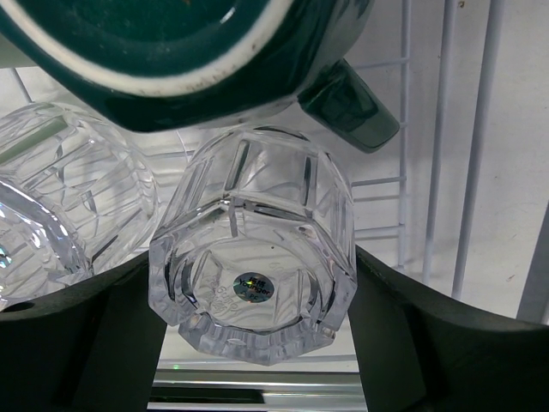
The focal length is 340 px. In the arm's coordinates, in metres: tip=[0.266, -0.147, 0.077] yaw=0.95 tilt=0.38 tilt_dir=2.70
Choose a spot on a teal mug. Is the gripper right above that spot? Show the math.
Teal mug: at (159, 64)
Where the gripper would land: (259, 248)
Offset right in the picture ≈ -0.006 m
Offset up in the picture ≈ 0.083 m
Picture right, in the arm's axes = (cos(yaw), sin(yaw)) = (cos(0.95), sin(0.95)) = (0.582, 0.813)
Picture up, in the arm's axes = (-sin(yaw), cos(yaw)) = (-0.813, 0.582)
Move = offset right × picture right + offset up × picture up = -0.006 × (0.582, 0.813) + 0.083 × (-0.813, 0.582) = (-0.071, 0.043) m
Target = tip + move = (0.266, -0.147) + (-0.071, 0.043) = (0.195, -0.104) m
Distance to move = √((-0.071)² + 0.043²) = 0.083 m
Lined up (within 0.02 m)? 0.083 ≥ 0.02, so no
